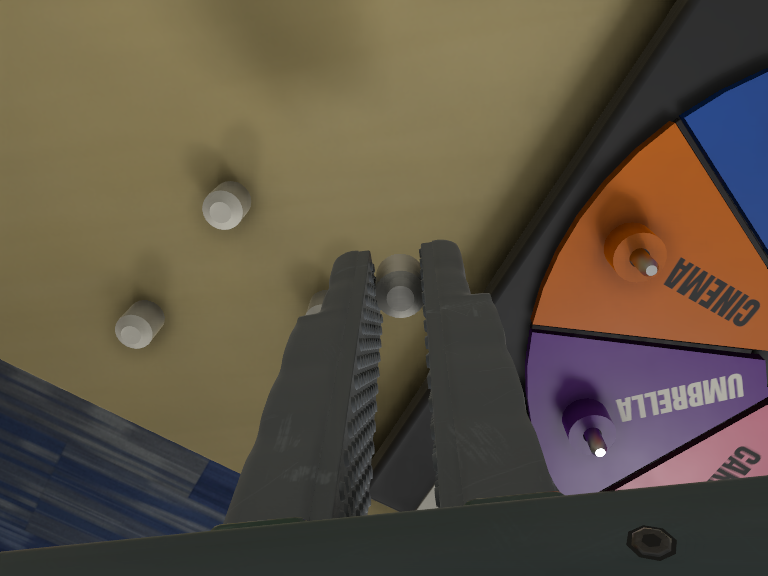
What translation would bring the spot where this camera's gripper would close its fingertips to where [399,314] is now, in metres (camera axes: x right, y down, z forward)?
(-0.001, 0.010, -0.010)

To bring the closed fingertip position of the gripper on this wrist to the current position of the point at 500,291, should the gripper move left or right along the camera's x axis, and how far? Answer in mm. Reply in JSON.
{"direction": "right", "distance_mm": 39}

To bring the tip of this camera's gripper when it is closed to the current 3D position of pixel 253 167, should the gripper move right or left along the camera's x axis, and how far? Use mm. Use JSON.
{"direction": "left", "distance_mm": 55}

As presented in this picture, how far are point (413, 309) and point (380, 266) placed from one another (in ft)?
0.061

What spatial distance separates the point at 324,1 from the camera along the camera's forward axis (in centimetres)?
23.5

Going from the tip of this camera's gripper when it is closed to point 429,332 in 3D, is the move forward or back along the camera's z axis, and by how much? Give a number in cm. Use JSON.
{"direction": "back", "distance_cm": 6.3}

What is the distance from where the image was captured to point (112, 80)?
24.8 centimetres

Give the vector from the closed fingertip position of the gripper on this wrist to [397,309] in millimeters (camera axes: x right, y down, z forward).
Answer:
(-1, 8, -12)

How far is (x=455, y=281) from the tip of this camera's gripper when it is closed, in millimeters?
41

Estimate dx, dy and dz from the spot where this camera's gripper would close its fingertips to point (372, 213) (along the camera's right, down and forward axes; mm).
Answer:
(-10, -27, 56)

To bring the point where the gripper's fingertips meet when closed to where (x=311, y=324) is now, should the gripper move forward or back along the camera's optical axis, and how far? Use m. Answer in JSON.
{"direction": "back", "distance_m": 0.051}

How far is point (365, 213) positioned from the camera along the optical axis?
26.4 cm

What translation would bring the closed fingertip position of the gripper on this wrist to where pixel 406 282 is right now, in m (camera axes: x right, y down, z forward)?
(0.001, 0.000, -0.014)

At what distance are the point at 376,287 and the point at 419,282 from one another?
0.041 ft

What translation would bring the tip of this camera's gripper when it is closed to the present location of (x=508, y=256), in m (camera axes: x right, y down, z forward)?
(0.043, -0.010, 0.053)

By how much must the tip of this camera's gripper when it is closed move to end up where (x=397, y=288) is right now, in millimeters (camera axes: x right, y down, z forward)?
(-1, 2, -15)

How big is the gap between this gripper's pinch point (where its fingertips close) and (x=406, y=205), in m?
0.062

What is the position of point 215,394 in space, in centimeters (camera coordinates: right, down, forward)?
(-7.4, 4.7, 29.7)

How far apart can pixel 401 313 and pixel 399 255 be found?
0.065 feet

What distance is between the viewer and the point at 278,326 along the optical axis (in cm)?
28.4
